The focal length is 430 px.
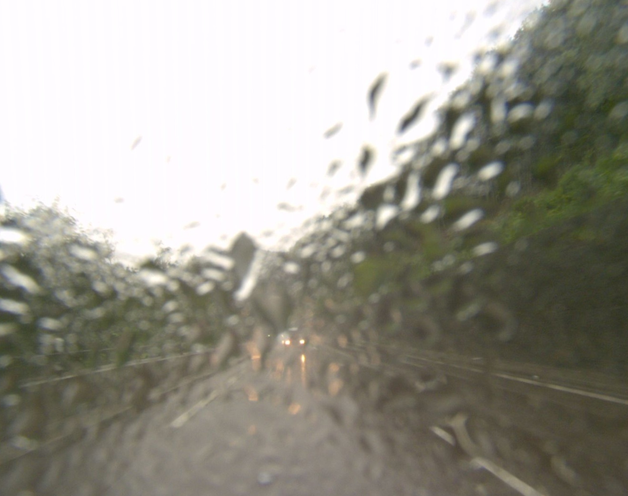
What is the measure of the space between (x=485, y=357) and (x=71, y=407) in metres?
13.1

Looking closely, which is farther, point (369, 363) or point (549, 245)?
point (369, 363)

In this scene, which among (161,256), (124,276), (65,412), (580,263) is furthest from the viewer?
(161,256)

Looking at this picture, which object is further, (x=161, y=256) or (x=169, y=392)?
(x=161, y=256)

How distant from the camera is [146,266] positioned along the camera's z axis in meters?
73.4

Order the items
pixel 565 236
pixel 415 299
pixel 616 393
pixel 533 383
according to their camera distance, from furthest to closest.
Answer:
pixel 415 299 > pixel 565 236 > pixel 533 383 > pixel 616 393

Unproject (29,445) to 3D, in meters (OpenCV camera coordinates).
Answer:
(-4.11, 2.80, 5.45)

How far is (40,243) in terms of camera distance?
15.3 meters

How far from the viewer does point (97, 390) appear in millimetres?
7802

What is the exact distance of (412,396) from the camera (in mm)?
9278

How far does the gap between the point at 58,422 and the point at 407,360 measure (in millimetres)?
14813

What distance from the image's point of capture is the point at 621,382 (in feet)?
31.0

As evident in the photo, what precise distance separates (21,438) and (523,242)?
681 inches

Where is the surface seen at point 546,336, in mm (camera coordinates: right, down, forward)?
(7157, 2825, 13615)

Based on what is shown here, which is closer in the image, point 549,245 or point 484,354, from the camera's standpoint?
point 549,245

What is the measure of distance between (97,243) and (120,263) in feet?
100

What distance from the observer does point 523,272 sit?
16570 mm

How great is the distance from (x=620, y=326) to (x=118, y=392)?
39.0ft

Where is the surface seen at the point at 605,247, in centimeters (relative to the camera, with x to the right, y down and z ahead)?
(778, 13, 1247)

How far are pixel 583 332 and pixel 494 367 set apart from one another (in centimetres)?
319

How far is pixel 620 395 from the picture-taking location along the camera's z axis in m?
8.88

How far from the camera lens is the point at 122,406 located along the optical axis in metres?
8.30

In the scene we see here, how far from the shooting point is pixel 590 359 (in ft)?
37.1
